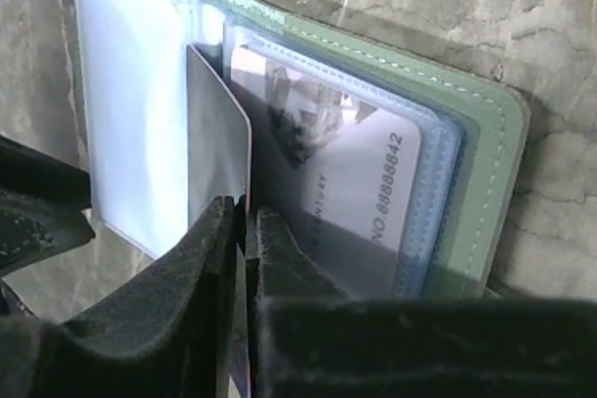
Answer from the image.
Compared with the jaws, the card holder at 142,10 is off to the left.
Moving straight along its axis, the tool tip reaches the level of the card holder at 142,10 after 5.8 cm.
